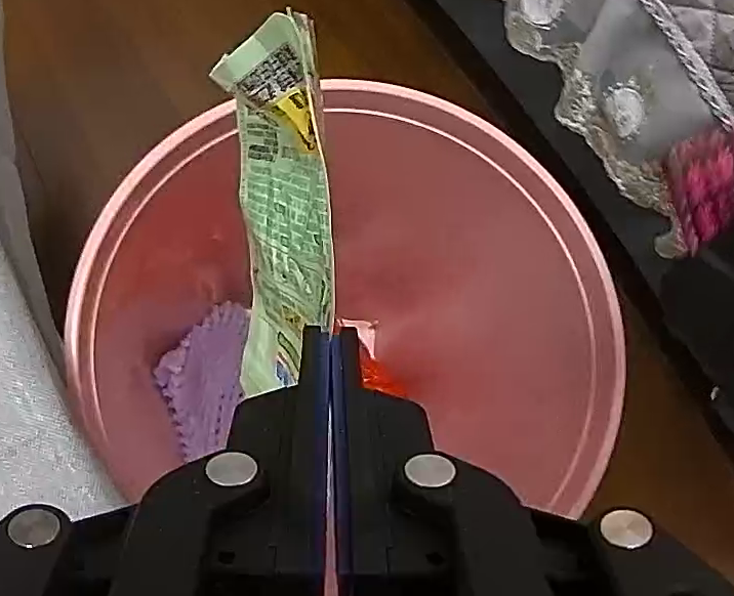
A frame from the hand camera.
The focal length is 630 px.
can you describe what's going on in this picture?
a black gripper is reaching over a round pink bin and seems to be holding a crumpled green wrapper covered in print. a purple bumpy piece and something bright red are also in the bin. around it there's a brown wooden surface, some pale fabric on the left and lacy fabric at the top right.
Let me check the distance from the pink basin at pixel (578, 279) to the green wrapper at pixel (286, 217). Answer in millimeters.
209mm
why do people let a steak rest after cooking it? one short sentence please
resting helps the meat hold on to more of its juices when you cut it.
More than 1200mm between the camera and the spot at (230, 27)? Yes or no?
no
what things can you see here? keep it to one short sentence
a black gripper, a pink round bin, a green printed wrapper, a purple bumpy piece, something red, and some pale and lacy fabric.
please estimate depth for the green wrapper at pixel (286, 217)
Answer in millimeters.
132mm
is the spot at (656, 94) further away than 300mm from cam
Yes or no?
yes
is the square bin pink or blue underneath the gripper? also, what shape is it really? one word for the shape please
round
